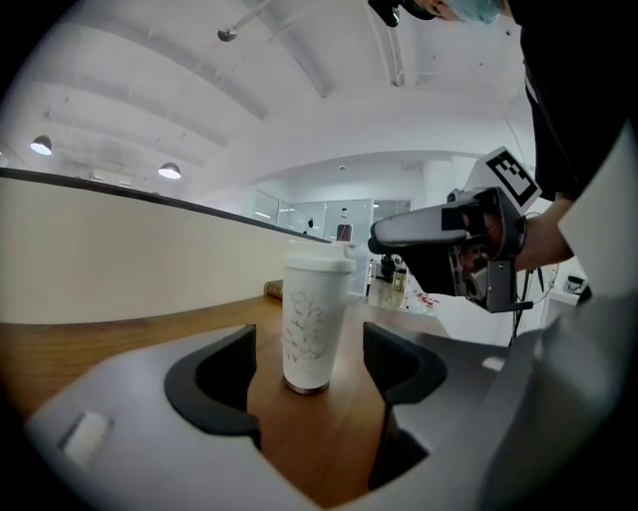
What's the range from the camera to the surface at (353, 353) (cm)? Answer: 25.7 cm
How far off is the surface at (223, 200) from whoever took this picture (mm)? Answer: 3153 mm
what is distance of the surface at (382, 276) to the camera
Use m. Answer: 4.584 m
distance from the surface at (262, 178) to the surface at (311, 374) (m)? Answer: 3.001 m
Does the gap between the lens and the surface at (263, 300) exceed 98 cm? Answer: no
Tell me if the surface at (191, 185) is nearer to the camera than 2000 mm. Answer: no
